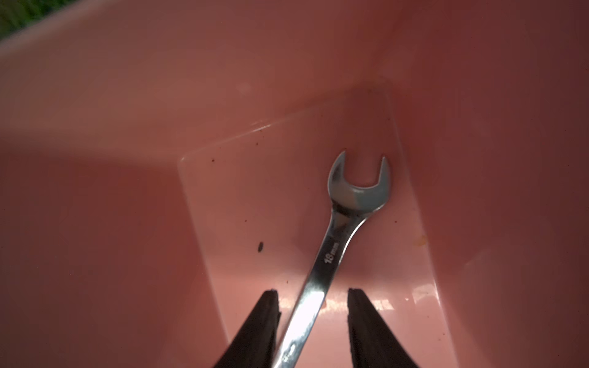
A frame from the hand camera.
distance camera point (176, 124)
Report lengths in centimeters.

~10.5 cm.

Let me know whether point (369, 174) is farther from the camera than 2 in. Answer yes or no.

Yes.

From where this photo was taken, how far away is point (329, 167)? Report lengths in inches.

~5.1 in.

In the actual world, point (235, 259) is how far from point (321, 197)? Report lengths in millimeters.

~70 mm.

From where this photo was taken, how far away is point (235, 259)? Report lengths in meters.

~0.139 m.

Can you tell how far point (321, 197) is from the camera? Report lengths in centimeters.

~13.0 cm.

